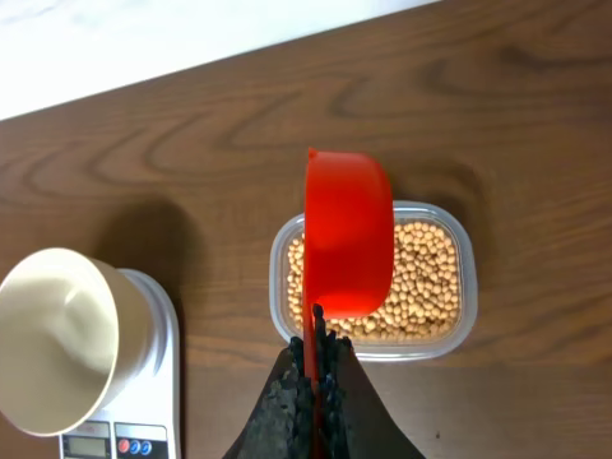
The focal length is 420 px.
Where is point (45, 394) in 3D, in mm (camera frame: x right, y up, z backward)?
(-261, -166, -411)

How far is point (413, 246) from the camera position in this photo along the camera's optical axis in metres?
0.336

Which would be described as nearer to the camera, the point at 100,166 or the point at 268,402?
the point at 268,402

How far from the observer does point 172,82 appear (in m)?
0.509

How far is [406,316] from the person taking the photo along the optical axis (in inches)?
12.63

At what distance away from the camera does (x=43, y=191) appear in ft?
1.817

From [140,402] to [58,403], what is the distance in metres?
0.077

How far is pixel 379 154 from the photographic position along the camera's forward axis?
410 millimetres

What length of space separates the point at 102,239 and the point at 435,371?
40.8cm

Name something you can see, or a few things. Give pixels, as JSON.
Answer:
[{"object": "scoop", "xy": [347, 232]}]

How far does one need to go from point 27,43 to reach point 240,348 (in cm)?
39.7

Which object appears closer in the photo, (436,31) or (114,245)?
(436,31)

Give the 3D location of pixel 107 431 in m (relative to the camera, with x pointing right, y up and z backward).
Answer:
(-0.212, -0.217, -0.440)

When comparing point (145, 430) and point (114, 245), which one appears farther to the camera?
point (114, 245)

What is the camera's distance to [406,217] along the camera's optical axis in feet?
1.066

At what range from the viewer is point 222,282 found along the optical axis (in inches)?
17.45

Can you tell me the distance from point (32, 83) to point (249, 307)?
39.9 centimetres

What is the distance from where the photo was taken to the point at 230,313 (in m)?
0.435
